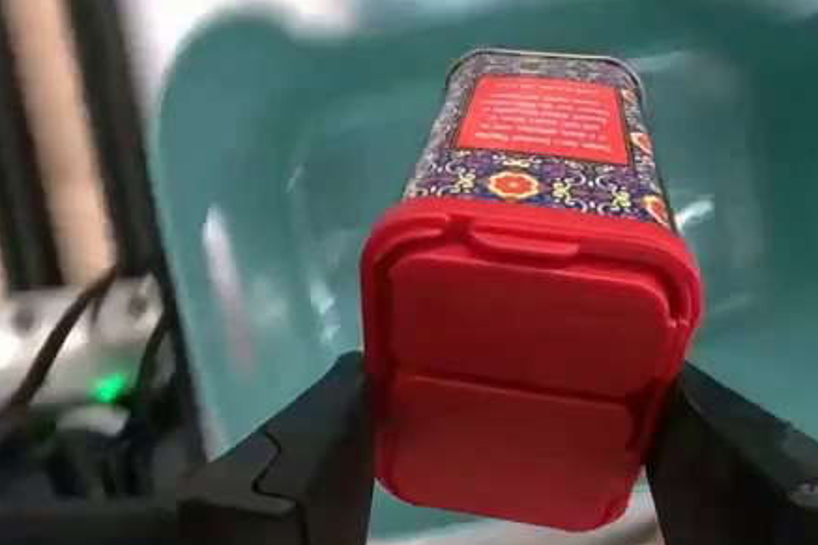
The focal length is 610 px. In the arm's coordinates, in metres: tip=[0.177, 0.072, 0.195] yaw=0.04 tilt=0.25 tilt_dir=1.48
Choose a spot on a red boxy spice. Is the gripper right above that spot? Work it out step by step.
Red boxy spice: pixel (525, 259)
Where the gripper would land: (505, 386)
Offset right in the image ≈ -0.002 m
Offset up in the image ≈ 0.024 m
Image right, in the arm's axes = (cos(yaw), sin(yaw)) = (cos(0.04), sin(0.04)) = (0.999, 0.040)
Image up, in the arm's axes = (-sin(yaw), cos(yaw)) = (-0.040, 0.999)
Move = offset right * image right + offset up * image up = -0.002 * (0.999, 0.040) + 0.024 * (-0.040, 0.999) = (-0.003, 0.024) m
New position = tip + move = (0.177, 0.072) + (-0.003, 0.024) = (0.174, 0.096) m
Distance to move = sqrt((-0.003)^2 + 0.024^2) = 0.024 m
Lined up (within 0.02 m)? 0.024 >= 0.02, so no
